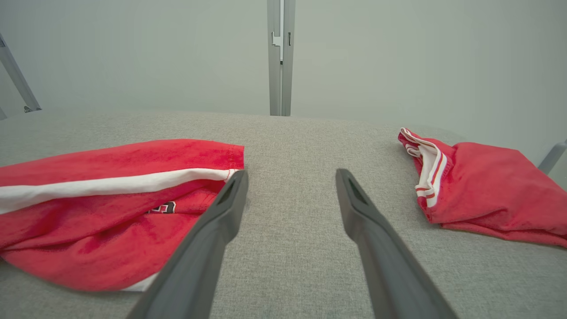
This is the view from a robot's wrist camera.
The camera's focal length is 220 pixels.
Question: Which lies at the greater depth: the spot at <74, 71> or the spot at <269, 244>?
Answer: the spot at <74, 71>

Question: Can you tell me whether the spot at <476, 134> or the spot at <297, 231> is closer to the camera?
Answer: the spot at <297, 231>

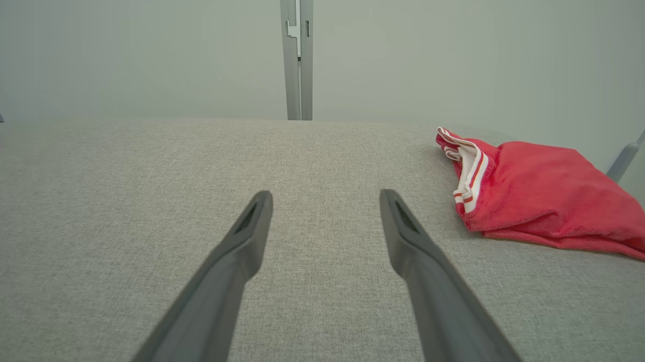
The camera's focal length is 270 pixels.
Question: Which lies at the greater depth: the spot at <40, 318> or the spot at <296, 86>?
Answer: the spot at <296, 86>

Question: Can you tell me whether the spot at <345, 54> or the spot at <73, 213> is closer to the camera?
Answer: the spot at <73, 213>

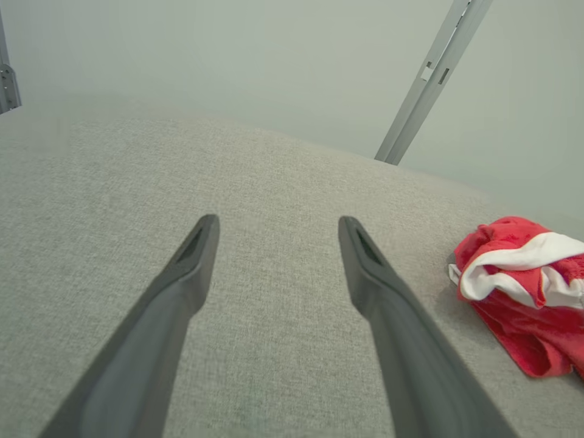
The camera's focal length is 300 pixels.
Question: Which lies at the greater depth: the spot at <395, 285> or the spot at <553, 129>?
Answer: the spot at <553, 129>

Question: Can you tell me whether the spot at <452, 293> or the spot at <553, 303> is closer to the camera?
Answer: the spot at <553, 303>

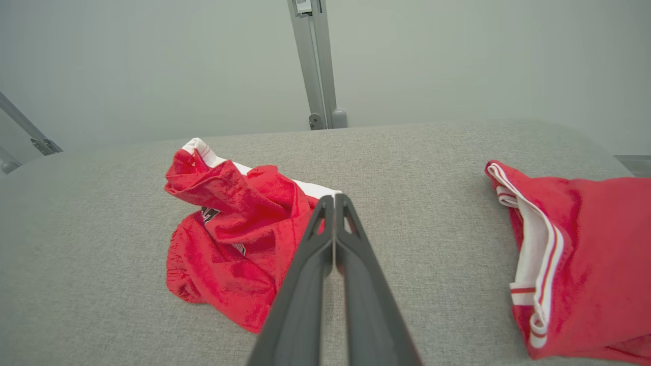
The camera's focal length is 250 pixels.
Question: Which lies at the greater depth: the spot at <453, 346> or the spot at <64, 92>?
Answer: the spot at <64, 92>

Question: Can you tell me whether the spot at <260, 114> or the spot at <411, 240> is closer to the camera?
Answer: the spot at <411, 240>

